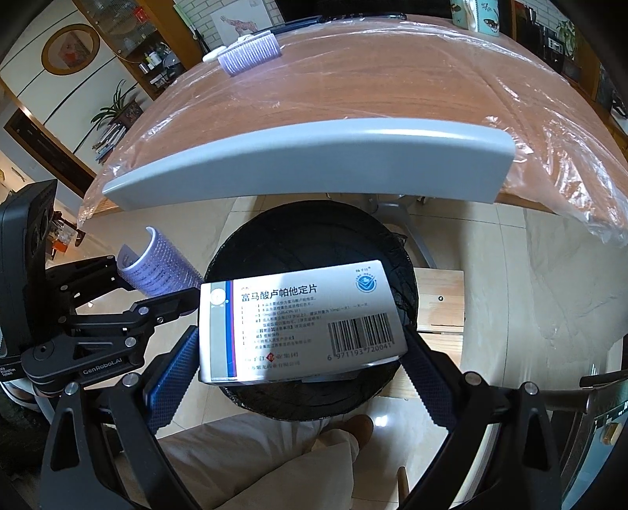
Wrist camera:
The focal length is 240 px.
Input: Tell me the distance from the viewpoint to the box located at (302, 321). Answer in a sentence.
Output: From the viewpoint of this photo, the box located at (302, 321) is 10.5 centimeters away.
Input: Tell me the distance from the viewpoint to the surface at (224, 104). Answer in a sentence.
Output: From the viewpoint of this photo, the surface at (224, 104) is 17.9 centimeters away.
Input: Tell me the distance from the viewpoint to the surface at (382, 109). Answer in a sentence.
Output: From the viewpoint of this photo, the surface at (382, 109) is 11.1 centimeters away.
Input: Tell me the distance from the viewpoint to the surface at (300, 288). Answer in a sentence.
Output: From the viewpoint of this photo, the surface at (300, 288) is 11.3 centimeters away.
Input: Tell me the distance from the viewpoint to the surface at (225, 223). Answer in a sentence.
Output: From the viewpoint of this photo, the surface at (225, 223) is 119.7 centimeters away.
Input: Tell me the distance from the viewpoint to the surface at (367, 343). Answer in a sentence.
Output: From the viewpoint of this photo, the surface at (367, 343) is 9.8 centimeters away.
